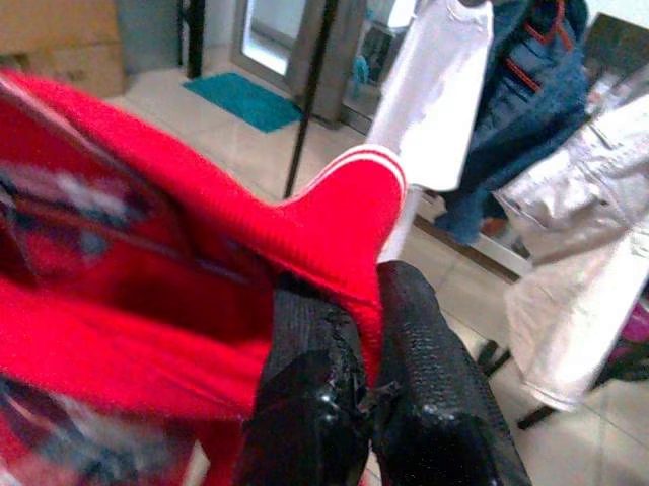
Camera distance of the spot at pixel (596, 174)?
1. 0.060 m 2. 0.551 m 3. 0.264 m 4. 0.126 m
2.
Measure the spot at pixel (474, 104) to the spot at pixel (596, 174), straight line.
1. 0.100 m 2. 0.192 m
2.
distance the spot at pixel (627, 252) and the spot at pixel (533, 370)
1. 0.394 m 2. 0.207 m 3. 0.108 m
2.
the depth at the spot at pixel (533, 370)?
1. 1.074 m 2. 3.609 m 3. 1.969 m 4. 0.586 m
4.
